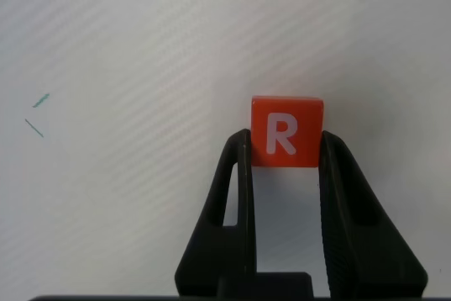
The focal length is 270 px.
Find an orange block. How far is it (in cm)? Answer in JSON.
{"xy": [285, 116], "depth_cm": 11.3}
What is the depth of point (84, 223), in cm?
13.9
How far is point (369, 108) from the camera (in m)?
0.128
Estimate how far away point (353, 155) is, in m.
0.133
